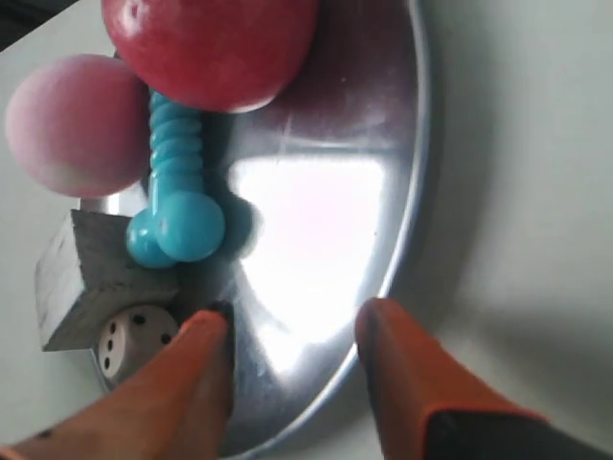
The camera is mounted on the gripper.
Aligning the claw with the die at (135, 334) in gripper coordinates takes 7.9 centimeters left and 6.2 centimeters down.
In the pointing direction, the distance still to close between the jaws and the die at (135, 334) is 9.0 centimeters.
